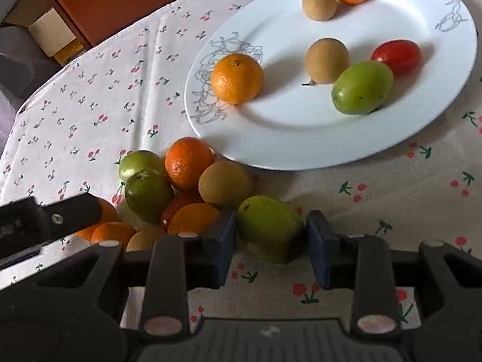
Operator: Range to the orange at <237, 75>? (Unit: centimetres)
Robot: Depth: 22.5 cm.
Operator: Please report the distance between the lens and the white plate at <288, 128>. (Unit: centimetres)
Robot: I'd say 21.2 cm.
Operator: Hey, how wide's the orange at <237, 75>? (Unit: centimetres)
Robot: Roughly 3.4 cm.
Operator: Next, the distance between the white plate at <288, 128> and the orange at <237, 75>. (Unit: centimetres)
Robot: roughly 4.8 cm
